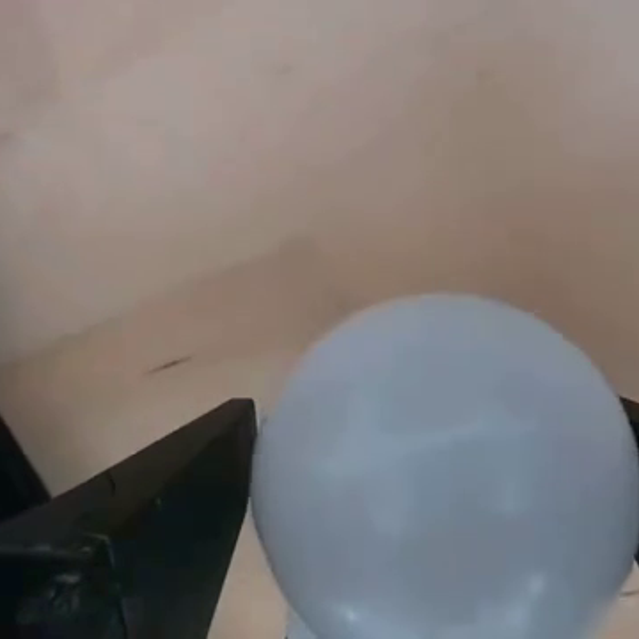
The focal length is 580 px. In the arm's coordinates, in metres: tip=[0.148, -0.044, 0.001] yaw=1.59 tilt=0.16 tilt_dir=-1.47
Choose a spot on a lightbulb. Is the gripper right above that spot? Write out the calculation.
Lightbulb: pixel (448, 485)
Going straight down, the gripper lands at: (421, 425)
Gap right in the picture ≈ 0.005 m
Gap up in the picture ≈ 0.010 m (as if seen from straight overhead; perspective puts the point's pixel below the landing spot)
Picture right, in the arm's axes = (cos(yaw), sin(yaw)) = (cos(1.59), sin(1.59)) = (-0.019, 1.000)
Picture up, in the arm's axes = (-sin(yaw), cos(yaw)) = (-1.000, -0.019)
Move = gap right × picture right + gap up × picture up = 0.005 × (-0.019, 1.000) + 0.010 × (-1.000, -0.019) = (-0.010, 0.005) m
Target = tip + move = (0.148, -0.044) + (-0.010, 0.005) = (0.138, -0.039) m
Length of the move = √((-0.010)² + 0.005²) = 0.011 m
Lined up (within 0.02 m)? 0.011 < 0.02, so yes
